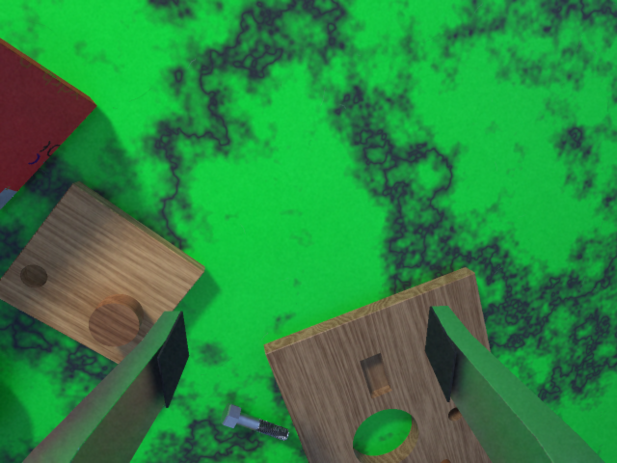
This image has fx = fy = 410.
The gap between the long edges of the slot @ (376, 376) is 1.5cm.
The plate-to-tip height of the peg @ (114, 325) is 1.2cm.
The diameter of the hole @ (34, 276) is 1.3cm.
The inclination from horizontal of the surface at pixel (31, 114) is 54 deg.
